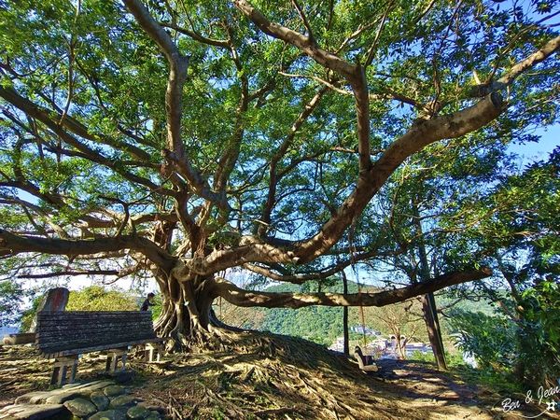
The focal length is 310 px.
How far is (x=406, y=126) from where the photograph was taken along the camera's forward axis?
602cm

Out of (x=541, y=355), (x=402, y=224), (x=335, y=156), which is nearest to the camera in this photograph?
(x=541, y=355)

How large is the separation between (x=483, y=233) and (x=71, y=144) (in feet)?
20.3

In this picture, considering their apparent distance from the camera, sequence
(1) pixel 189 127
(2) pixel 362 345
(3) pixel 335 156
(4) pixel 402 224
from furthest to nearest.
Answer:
(2) pixel 362 345 → (3) pixel 335 156 → (4) pixel 402 224 → (1) pixel 189 127

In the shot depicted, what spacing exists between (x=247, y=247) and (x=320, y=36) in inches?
148

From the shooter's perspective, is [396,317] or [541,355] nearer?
[541,355]

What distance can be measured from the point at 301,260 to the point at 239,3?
3547 mm

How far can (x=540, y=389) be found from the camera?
3736 mm

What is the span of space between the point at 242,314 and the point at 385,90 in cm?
1769

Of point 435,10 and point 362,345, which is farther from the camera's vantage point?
point 362,345

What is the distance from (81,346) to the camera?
4051mm

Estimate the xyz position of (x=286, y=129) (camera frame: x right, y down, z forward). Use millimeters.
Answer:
(106, -1411, 5473)

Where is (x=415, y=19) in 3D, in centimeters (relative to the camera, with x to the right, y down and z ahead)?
(162, -228, 374)

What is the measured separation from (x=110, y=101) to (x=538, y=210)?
20.4 feet

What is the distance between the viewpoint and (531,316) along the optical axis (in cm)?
350

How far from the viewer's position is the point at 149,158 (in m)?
5.02

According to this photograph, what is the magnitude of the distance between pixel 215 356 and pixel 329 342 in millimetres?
12523

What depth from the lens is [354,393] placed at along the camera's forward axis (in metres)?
5.01

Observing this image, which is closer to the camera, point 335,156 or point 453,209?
point 453,209

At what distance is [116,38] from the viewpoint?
13.8 ft

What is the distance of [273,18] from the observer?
16.3 ft

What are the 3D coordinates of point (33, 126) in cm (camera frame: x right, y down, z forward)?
(-410, -139, 520)

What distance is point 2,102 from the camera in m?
5.24
